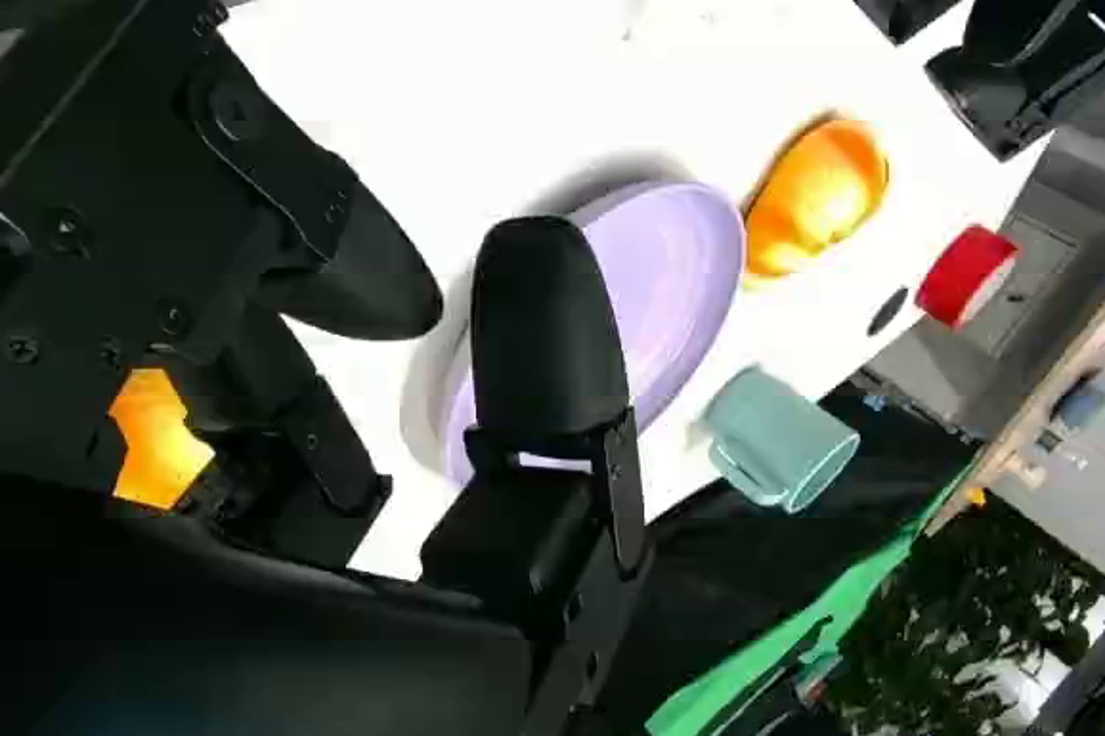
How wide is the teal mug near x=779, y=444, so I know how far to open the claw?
4.6 inches.
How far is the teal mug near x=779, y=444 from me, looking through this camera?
21.6 inches.
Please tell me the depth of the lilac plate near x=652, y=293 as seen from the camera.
15.6 inches.
